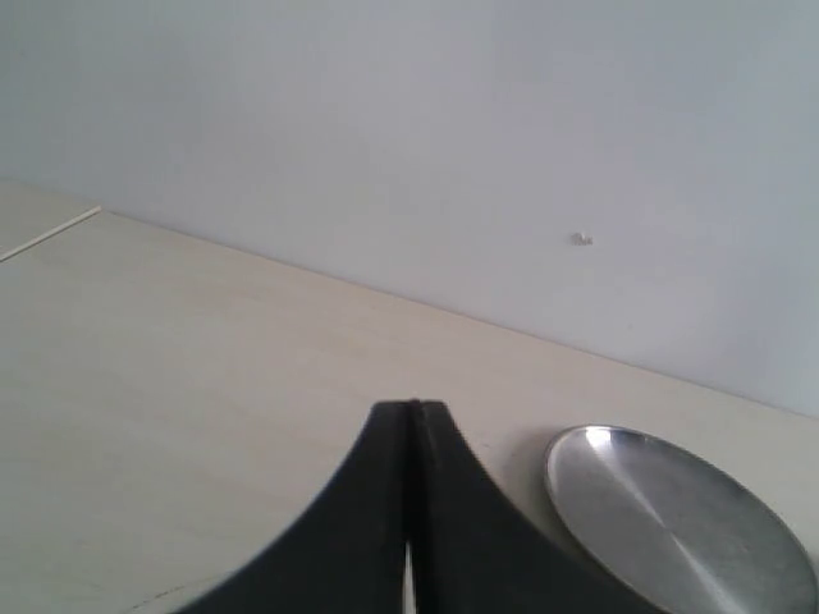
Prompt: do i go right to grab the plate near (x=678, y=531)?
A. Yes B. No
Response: A

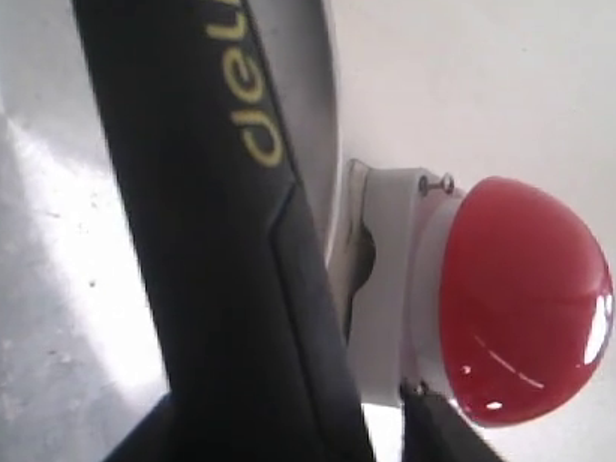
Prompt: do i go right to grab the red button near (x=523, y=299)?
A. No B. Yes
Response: B

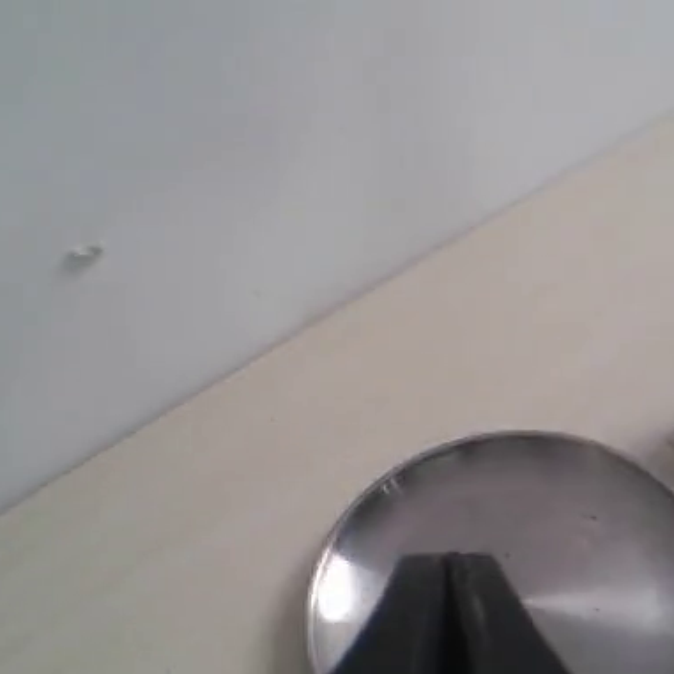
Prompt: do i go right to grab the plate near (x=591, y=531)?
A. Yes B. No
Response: A

